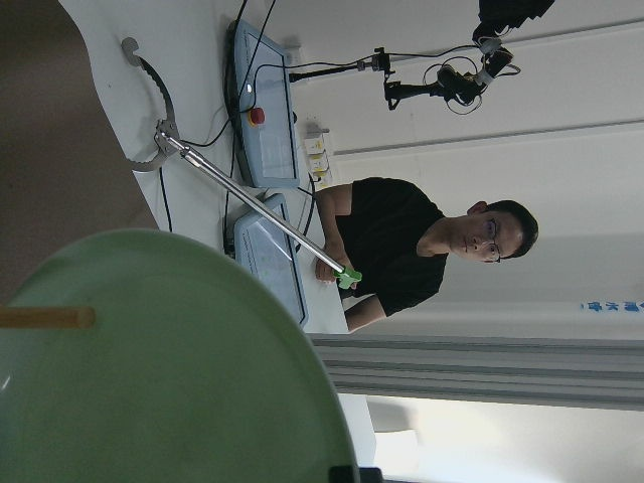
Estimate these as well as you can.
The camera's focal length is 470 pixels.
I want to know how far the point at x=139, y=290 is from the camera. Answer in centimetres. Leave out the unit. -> 18.2
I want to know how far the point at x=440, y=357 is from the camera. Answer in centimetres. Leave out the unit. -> 43.6
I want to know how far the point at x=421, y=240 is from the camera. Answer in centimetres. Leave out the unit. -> 154.0
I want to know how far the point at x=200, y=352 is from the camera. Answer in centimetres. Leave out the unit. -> 17.7
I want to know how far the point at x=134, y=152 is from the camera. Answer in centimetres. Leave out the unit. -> 59.1
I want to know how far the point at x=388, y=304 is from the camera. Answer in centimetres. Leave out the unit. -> 161.0
